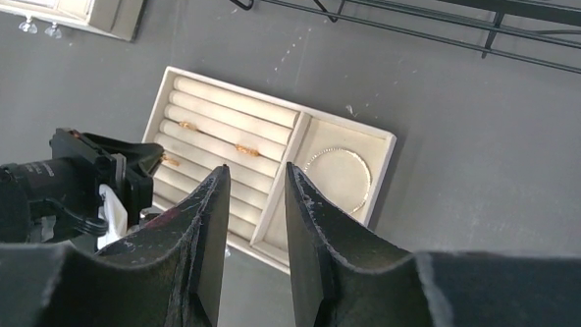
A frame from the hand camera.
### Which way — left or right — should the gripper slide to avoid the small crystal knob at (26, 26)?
right

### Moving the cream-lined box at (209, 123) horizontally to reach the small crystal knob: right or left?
left

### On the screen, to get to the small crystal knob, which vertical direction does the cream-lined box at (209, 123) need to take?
up

